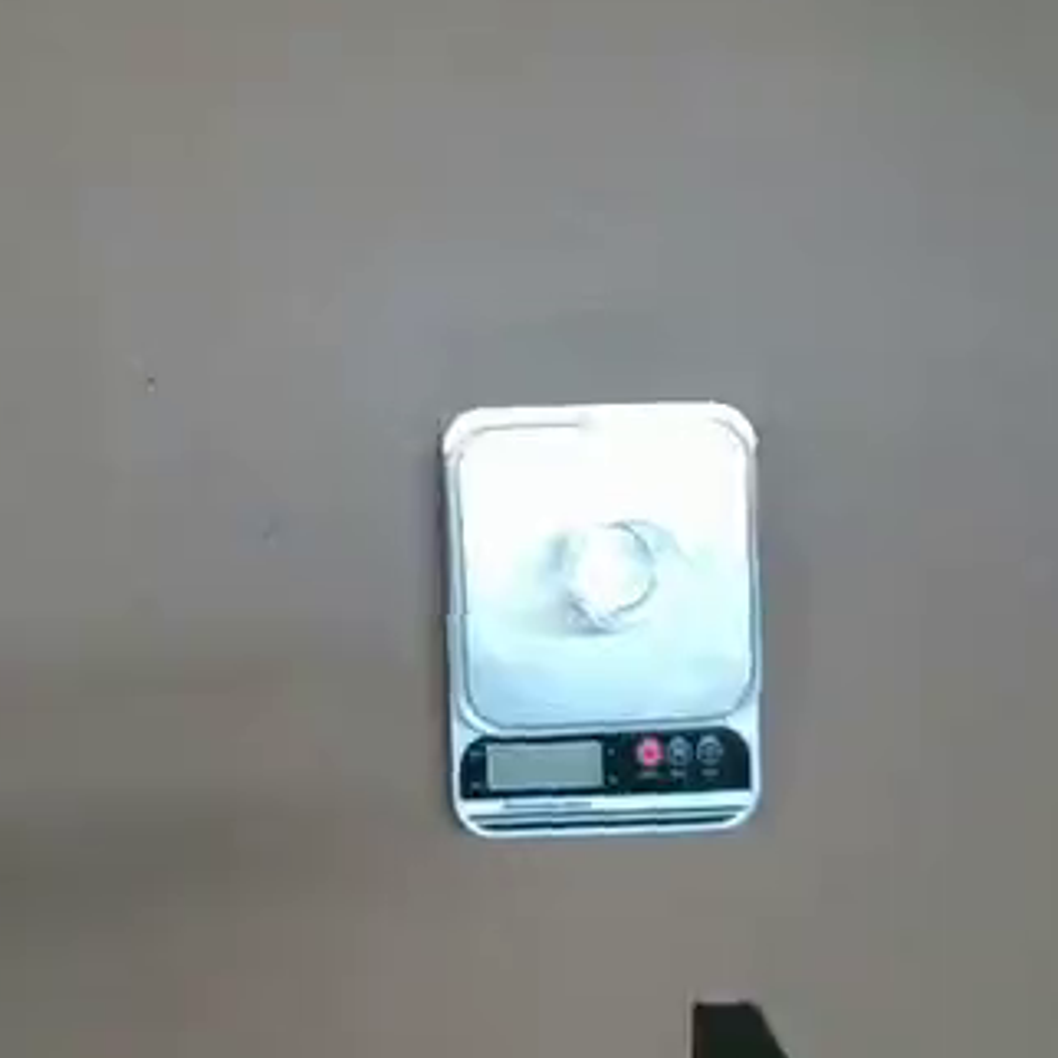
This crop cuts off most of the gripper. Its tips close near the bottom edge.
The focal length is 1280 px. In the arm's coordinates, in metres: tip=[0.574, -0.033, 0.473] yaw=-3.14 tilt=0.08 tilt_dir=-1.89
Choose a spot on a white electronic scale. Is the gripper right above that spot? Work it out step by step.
White electronic scale: at (602, 616)
Where the gripper would land: (361, 639)
Gap right in the picture ~ 0.111 m
Gap up in the picture ~ 0.013 m
Picture right, in the arm's axes = (cos(yaw), sin(yaw)) = (cos(-3.14), sin(-3.14)) = (-1.000, -0.002)
Picture up, in the arm's axes = (-sin(yaw), cos(yaw)) = (0.002, -1.000)
Move = gap right * picture right + gap up * picture up = 0.111 * (-1.000, -0.002) + 0.013 * (0.002, -1.000) = (-0.111, -0.013) m
Target = tip + move = (0.574, -0.033) + (-0.111, -0.013) = (0.463, -0.046) m
Length of the move = sqrt((-0.111)**2 + (-0.013)**2) = 0.112 m
Lined up (within 0.02 m)? 0.112 >= 0.02, so no
